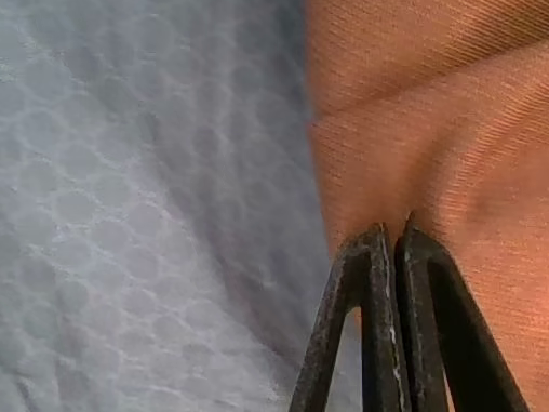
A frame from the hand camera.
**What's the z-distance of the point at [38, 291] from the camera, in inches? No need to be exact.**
About 6 in.

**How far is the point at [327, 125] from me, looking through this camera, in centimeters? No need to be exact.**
About 13 cm.

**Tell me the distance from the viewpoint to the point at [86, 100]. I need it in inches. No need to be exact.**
About 6 in.

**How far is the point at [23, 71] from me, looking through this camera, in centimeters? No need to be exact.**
About 14 cm.

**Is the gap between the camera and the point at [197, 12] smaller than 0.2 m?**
Yes.

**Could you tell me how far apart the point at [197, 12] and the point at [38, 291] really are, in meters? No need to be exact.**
About 0.06 m.

